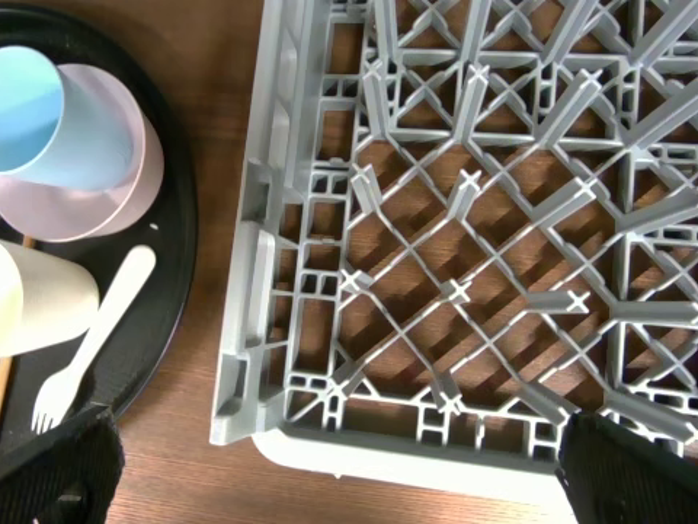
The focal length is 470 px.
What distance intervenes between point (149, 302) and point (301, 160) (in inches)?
6.07

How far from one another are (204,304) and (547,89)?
0.28 metres

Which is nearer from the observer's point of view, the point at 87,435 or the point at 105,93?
the point at 87,435

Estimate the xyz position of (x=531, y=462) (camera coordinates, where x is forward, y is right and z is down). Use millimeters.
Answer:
(285, 110, 121)

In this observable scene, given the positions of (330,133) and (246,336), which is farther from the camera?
(330,133)

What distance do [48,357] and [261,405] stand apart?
19.6cm

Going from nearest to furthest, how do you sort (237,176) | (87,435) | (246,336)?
(87,435) < (246,336) < (237,176)

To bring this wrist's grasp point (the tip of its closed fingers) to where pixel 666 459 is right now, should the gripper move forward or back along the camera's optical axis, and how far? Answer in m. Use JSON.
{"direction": "back", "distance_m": 0.023}

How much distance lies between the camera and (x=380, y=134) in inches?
12.51

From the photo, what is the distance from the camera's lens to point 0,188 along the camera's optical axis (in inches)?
12.53

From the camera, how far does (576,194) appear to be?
0.742 feet

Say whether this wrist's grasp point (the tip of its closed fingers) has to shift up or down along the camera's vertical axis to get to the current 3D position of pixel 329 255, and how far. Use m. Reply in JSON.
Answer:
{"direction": "up", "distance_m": 0.039}

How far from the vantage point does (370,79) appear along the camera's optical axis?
243 millimetres

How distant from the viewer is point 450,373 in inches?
11.92

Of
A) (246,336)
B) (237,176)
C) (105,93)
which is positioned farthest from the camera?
(237,176)

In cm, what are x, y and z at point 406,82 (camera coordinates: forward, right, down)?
(32.1, 3.9, -12.2)

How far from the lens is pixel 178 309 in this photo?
0.32m

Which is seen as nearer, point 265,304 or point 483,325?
point 265,304

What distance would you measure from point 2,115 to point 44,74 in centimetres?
4.1

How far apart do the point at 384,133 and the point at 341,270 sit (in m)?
0.09

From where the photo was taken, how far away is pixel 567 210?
0.25 metres

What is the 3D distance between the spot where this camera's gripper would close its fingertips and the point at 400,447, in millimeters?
212

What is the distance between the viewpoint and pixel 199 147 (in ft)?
1.15

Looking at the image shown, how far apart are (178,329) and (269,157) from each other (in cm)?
15.6

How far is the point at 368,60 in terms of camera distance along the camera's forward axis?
328mm

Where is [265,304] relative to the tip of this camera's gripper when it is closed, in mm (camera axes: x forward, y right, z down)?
(168, -45, -11)

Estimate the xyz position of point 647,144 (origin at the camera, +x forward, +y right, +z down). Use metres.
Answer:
(0.290, 0.183, -0.072)
